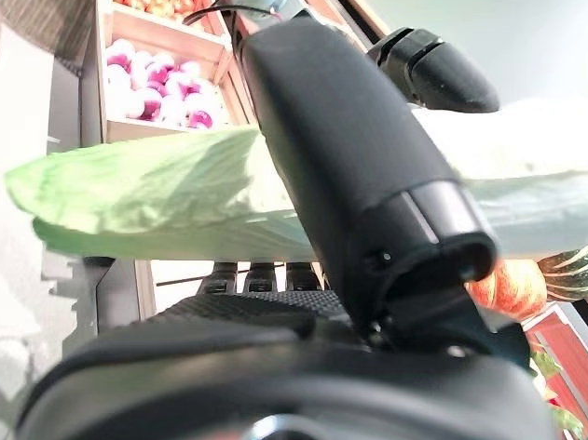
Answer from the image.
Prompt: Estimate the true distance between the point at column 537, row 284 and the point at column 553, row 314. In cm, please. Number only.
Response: 17.1

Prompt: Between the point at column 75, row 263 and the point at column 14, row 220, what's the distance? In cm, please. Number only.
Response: 15.8

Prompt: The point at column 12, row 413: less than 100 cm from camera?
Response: yes

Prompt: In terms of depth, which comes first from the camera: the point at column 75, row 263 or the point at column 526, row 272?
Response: point at column 526, row 272

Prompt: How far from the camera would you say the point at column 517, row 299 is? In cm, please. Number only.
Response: 43.0

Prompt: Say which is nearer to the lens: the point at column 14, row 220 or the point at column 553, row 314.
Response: point at column 553, row 314

